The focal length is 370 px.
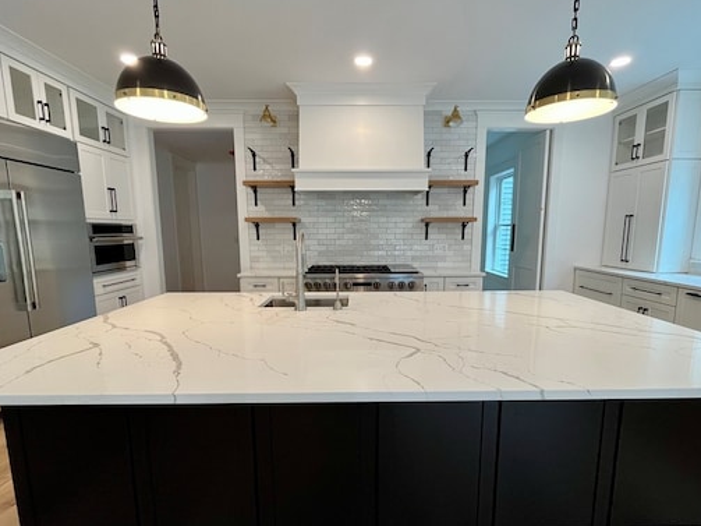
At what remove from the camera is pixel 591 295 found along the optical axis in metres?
3.83

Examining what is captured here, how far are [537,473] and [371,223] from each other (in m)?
3.11

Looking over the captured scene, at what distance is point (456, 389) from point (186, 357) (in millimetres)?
890

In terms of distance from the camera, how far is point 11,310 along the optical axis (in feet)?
7.97

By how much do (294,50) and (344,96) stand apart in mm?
826

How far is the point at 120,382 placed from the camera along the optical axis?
104cm

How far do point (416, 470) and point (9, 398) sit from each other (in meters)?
1.23

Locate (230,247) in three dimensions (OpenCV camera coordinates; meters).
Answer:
(-2.09, -0.25, 6.45)

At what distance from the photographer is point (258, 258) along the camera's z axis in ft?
13.5

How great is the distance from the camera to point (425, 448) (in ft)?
4.09

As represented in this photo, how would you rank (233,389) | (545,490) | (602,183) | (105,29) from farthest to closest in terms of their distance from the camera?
(602,183), (105,29), (545,490), (233,389)

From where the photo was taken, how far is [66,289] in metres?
2.86

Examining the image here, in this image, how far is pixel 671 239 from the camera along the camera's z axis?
3.33 metres

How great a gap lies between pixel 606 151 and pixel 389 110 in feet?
8.05

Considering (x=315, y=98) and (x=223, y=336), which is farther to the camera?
(x=315, y=98)

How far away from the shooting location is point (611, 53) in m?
2.86

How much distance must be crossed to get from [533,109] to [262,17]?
5.79 feet

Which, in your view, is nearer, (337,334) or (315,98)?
(337,334)

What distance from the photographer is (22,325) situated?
2.50 metres

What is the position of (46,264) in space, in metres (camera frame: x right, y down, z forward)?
(-2.21, 0.02, 2.71)

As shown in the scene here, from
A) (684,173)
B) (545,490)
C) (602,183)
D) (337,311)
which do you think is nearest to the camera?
(545,490)

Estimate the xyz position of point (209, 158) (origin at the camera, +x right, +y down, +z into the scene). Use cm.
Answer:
(-227, -166, 606)
